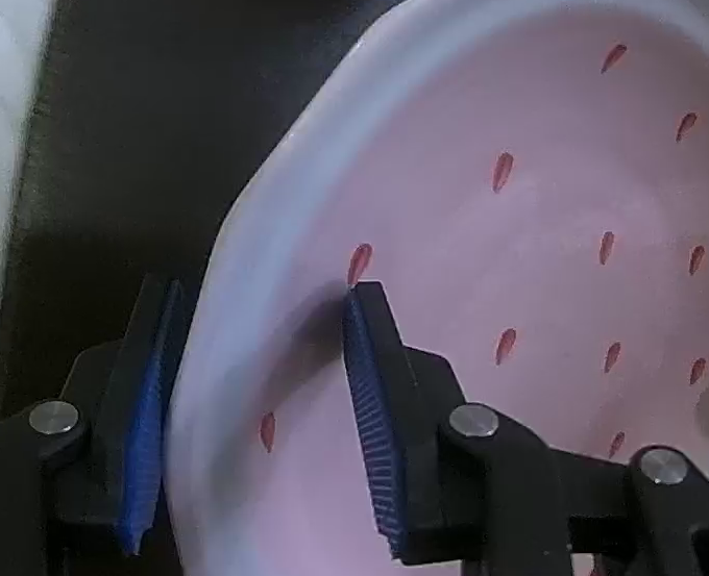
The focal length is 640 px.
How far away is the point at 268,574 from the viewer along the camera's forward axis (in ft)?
0.39

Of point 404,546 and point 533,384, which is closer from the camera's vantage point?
point 404,546

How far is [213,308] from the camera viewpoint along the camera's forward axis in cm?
10.1

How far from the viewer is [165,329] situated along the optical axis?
103 mm

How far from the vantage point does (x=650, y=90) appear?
0.15m

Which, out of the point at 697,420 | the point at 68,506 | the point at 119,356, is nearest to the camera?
the point at 68,506

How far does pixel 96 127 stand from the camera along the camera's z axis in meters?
0.17

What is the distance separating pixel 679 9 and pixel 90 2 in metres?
0.16

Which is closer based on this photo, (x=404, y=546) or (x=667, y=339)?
(x=404, y=546)

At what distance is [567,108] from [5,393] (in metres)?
0.16

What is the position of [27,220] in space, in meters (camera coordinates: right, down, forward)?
(-0.089, -0.016, 0.159)

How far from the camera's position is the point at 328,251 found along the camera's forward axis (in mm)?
120

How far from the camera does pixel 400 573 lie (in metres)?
0.15

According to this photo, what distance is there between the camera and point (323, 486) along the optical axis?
0.442ft

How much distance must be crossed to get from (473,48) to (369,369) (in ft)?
0.21

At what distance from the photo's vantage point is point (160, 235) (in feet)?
0.58

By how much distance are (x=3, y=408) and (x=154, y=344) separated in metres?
0.09

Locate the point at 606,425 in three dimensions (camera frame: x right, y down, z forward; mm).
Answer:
(72, 42, 173)

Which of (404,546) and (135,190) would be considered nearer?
(404,546)

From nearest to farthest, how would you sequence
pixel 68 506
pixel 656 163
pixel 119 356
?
pixel 68 506 → pixel 119 356 → pixel 656 163

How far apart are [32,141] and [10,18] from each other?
3.8 centimetres

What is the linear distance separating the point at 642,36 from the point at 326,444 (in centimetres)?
11.7

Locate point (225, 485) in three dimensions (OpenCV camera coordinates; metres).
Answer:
(-0.022, 0.036, 0.110)
